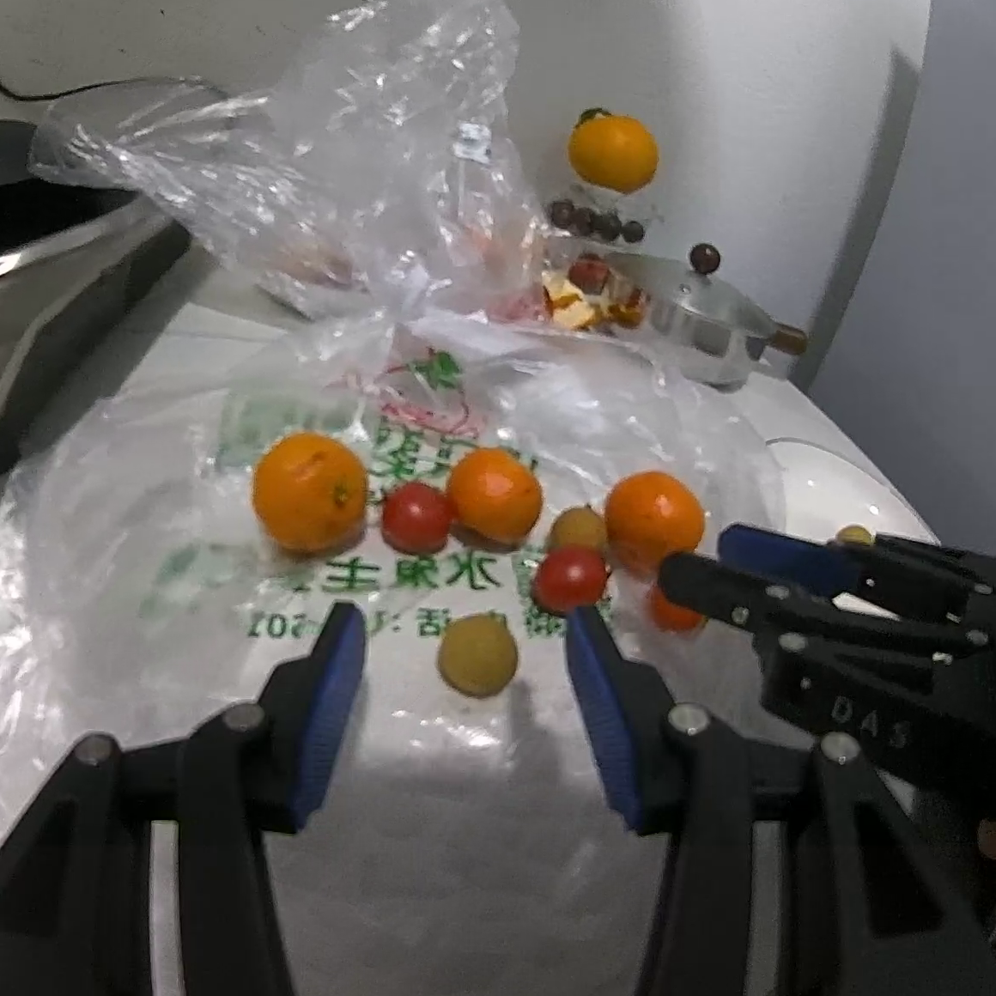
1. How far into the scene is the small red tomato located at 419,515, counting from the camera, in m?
Approximately 0.203 m
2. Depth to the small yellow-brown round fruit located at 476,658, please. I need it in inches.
Approximately 6.2 in
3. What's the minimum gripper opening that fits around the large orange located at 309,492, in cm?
Approximately 4.3 cm
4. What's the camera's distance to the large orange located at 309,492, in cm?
Approximately 17.8 cm
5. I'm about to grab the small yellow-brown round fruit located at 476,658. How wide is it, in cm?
Approximately 2.6 cm
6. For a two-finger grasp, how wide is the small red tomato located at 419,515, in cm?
Approximately 2.8 cm
